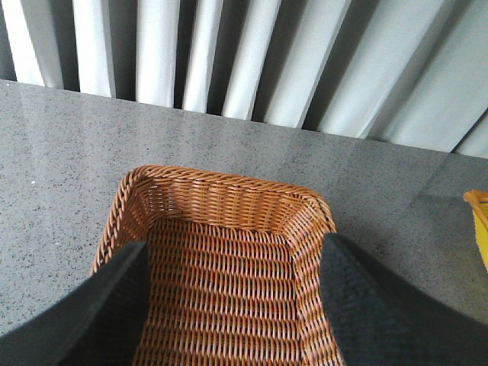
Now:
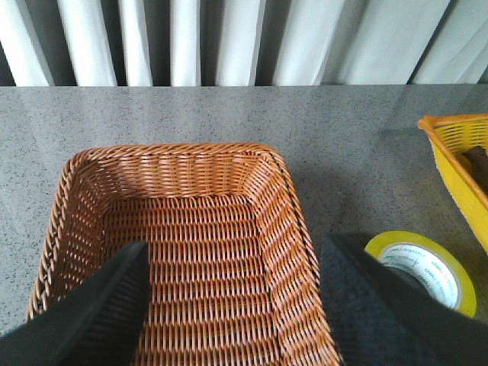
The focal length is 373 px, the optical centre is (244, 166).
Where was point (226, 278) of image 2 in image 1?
[258, 317]
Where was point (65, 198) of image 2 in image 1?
[121, 209]
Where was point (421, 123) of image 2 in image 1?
[467, 195]
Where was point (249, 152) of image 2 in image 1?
[296, 195]
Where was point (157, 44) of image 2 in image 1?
[219, 76]
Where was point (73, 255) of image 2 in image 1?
hidden
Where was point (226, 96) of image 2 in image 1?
[274, 134]
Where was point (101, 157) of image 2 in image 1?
[158, 175]
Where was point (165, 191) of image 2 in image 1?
[209, 218]
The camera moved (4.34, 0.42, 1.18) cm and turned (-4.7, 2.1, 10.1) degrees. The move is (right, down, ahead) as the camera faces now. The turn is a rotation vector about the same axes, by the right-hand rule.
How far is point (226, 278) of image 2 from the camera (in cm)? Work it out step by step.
Same point in image 1: (258, 317)
Lens distortion: small
Without the rotation = (258, 317) rotated by (4.7, -2.1, -10.1) degrees = (267, 279)
Parallax in x = 267 - 226 = 41 px
Pixels from centre = 267 - 244 = 23 px
Depth = (focal length × move right - pixels from centre × move ahead) / parallax = (373 × 4.34 - 23 × 1.18) / 41 = (1618.82 - 27.14) / 41 = 1591.68 / 41 = 38.8 cm
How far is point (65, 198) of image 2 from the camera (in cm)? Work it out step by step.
Same point in image 1: (121, 209)
Lens distortion: small
Without the rotation = (121, 209) rotated by (4.7, -2.1, -10.1) degrees = (114, 201)
Parallax in x = 114 - 65 = 49 px
Pixels from centre = 114 - 244 = -130 px
Depth = (focal length × move right - pixels from centre × move ahead) / parallax = (373 × 4.34 - (-130) × 1.18) / 49 = (1618.82 - (-153.4)) / 49 = 1772.22 / 49 = 36.2 cm
